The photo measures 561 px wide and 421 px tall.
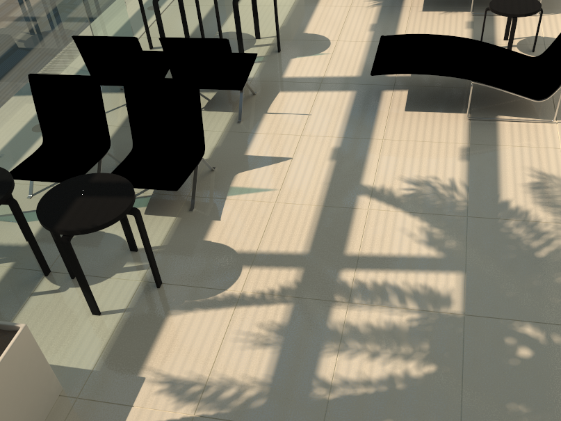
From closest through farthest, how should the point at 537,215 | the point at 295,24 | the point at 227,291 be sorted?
the point at 227,291
the point at 537,215
the point at 295,24

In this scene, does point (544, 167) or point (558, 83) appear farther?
point (558, 83)

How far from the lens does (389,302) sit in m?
4.36

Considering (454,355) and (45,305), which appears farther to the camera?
(45,305)

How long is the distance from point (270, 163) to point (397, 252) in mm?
1726

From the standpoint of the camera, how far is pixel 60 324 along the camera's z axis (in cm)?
445

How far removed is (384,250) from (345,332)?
36.4 inches

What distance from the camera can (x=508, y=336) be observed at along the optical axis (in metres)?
4.01

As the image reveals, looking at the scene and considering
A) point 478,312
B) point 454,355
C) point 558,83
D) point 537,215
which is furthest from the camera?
point 558,83

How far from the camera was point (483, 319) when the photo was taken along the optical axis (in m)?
4.15

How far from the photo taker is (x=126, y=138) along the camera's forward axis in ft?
21.5

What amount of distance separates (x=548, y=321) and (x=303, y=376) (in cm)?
174

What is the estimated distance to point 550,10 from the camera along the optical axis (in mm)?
8279

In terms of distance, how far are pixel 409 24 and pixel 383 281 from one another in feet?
15.8

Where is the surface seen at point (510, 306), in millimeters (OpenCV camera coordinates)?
(1635, 675, 4227)

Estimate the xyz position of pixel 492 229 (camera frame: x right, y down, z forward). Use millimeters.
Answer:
(1712, 158, 4911)

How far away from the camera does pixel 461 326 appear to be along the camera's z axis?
4.12 m

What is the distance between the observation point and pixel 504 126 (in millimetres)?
6139

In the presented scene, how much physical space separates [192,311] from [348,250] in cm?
133

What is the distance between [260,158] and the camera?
604 centimetres

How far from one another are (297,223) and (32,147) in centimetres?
304

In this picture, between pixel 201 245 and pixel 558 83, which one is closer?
pixel 201 245

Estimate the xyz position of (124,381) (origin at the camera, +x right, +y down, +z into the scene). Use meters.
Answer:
(-1.05, 1.14, 3.96)
